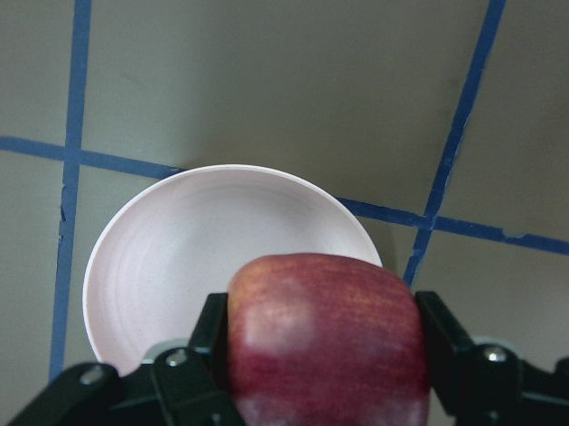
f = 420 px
[request] Work out how far the surface at (109,246) is from the apple near (323,339). Give it in cm. No need to be exact. Write numbers in words.
[reply] eighteen centimetres
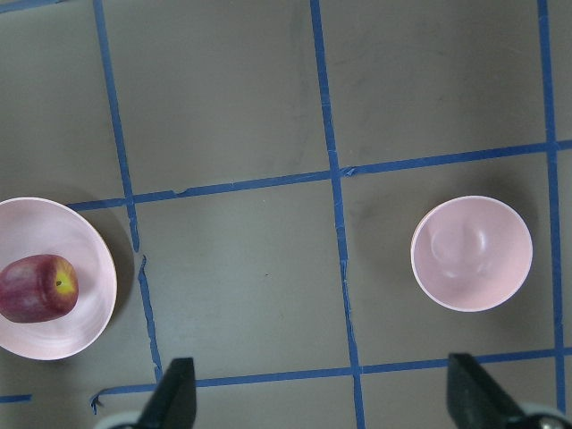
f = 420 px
[request] Work out how far the bowl near (471,253) is from the surface at (88,188). Give it in cm. No need to be exact. Write numbers in words.
[reply] forty-five centimetres
